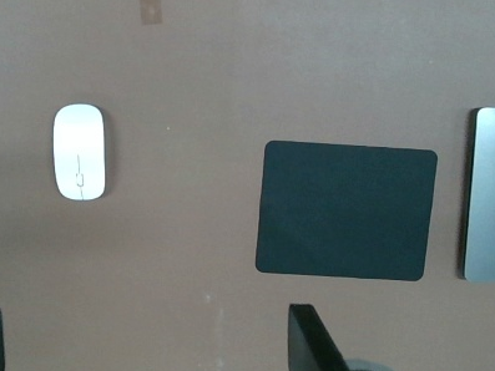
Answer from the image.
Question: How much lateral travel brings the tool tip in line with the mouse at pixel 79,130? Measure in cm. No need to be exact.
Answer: left by 10 centimetres

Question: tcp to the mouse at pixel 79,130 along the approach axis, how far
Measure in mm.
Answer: roughly 393 millimetres

